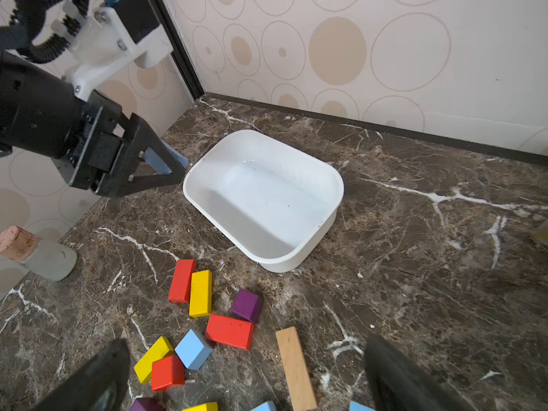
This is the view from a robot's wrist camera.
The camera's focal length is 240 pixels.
Which way, up or down in its own camera frame, should the end effector shift to point directly at the blue cube at x=194, y=351?
Answer: down
How much approach distance remains between the fingertips and the blue cube at x=194, y=351?
Answer: 12.9 cm
how far do the fingers have to go forward to get to the brick at x=231, y=332
Answer: 14.8 cm
hmm, the blue cube at x=194, y=351... left of my hand or right?
Answer: left
